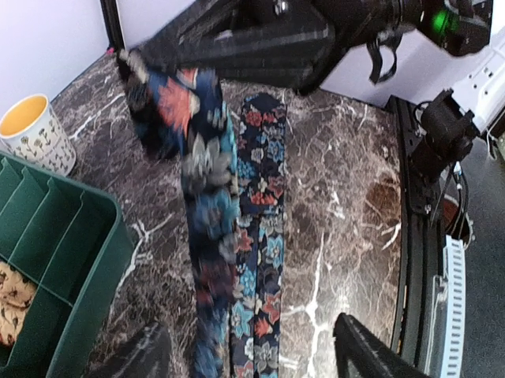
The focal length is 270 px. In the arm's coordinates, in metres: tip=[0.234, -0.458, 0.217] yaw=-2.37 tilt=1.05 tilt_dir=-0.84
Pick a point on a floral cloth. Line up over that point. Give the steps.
Floral cloth: at (255, 318)
Where the gripper would land: (237, 350)
Offset right in the picture ~ 0.019 m
Offset up in the picture ~ 0.036 m
Picture right, in the arm's axes = (cos(yaw), sin(yaw)) = (cos(-2.37), sin(-2.37)) = (-0.717, -0.697)
Picture up, in the arm's axes = (-sin(yaw), cos(yaw)) = (0.697, -0.717)
Move = offset right * picture right + offset up * picture up = 0.019 * (-0.717, -0.697) + 0.036 * (0.697, -0.717) = (0.011, -0.039) m
New position = tip + move = (0.234, -0.458) + (0.011, -0.039) = (0.245, -0.497) m
Length of the move = sqrt(0.011**2 + (-0.039)**2) = 0.041 m
Lined up before the move (within 0.02 m)? 0.041 >= 0.02, so no
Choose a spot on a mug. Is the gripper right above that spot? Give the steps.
Mug: at (32, 134)
Where the gripper would land: (237, 350)
Offset right in the picture ~ -0.272 m
Offset up in the picture ~ 0.208 m
Picture right, in the arm's axes = (cos(yaw), sin(yaw)) = (cos(-2.37), sin(-2.37)) = (-0.717, -0.697)
Picture up, in the arm's axes = (-sin(yaw), cos(yaw)) = (0.697, -0.717)
Move = offset right * picture right + offset up * picture up = -0.272 * (-0.717, -0.697) + 0.208 * (0.697, -0.717) = (0.340, 0.040) m
New position = tip + move = (0.234, -0.458) + (0.340, 0.040) = (0.574, -0.418) m
Length of the move = sqrt(0.340**2 + 0.040**2) = 0.342 m
Lined up (within 0.02 m)? 0.342 >= 0.02, so no
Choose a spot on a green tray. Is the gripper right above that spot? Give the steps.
Green tray: at (65, 238)
Where the gripper would land: (237, 350)
Offset right in the picture ~ -0.189 m
Offset up in the picture ~ 0.091 m
Picture right, in the arm's axes = (cos(yaw), sin(yaw)) = (cos(-2.37), sin(-2.37)) = (-0.717, -0.697)
Picture up, in the arm's axes = (-sin(yaw), cos(yaw)) = (0.697, -0.717)
Move = offset right * picture right + offset up * picture up = -0.189 * (-0.717, -0.697) + 0.091 * (0.697, -0.717) = (0.199, 0.066) m
New position = tip + move = (0.234, -0.458) + (0.199, 0.066) = (0.433, -0.392) m
Length of the move = sqrt(0.199**2 + 0.066**2) = 0.210 m
Lined up (within 0.02 m)? 0.210 >= 0.02, so no
